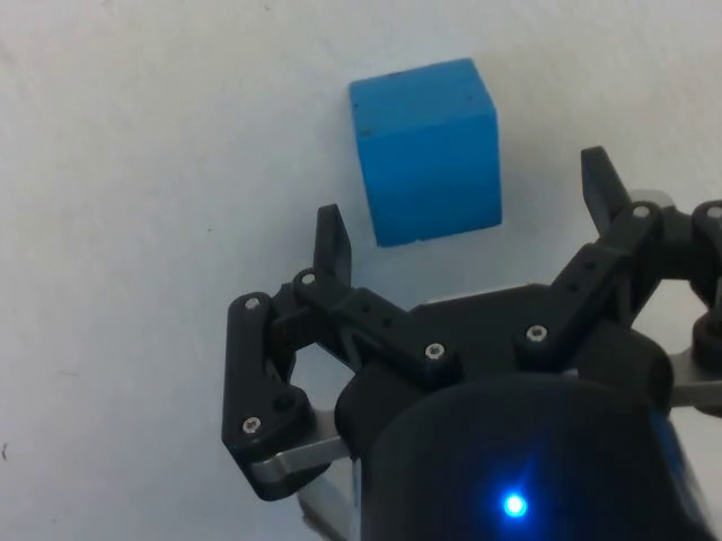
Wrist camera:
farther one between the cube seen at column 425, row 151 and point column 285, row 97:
point column 285, row 97
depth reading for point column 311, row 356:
0.35 metres
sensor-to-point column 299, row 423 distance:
0.15 metres
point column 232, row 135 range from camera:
0.28 metres
